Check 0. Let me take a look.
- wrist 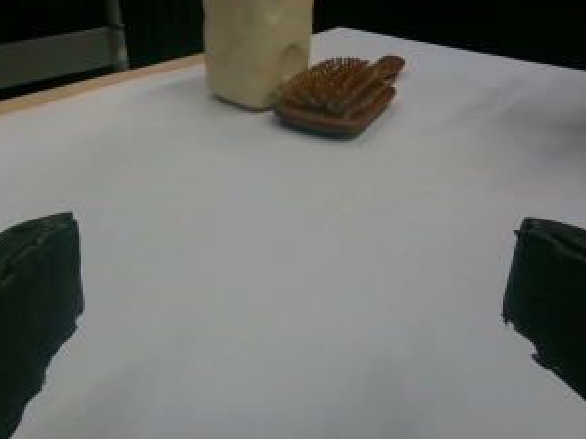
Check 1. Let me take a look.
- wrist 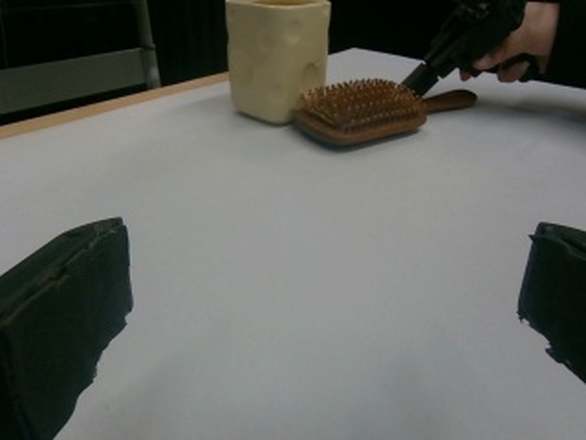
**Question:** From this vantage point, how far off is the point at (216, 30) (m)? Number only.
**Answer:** 2.417

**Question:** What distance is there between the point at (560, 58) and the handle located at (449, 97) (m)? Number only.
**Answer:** 0.111

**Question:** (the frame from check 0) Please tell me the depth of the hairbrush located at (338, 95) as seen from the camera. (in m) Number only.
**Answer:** 0.365

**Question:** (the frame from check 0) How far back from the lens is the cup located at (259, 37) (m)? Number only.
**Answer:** 0.361

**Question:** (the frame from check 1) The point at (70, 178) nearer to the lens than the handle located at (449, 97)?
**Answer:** yes

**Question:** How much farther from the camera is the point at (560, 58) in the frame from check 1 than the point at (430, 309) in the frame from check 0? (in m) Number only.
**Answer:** 0.199

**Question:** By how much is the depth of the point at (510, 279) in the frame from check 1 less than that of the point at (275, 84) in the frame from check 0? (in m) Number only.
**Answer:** 0.169

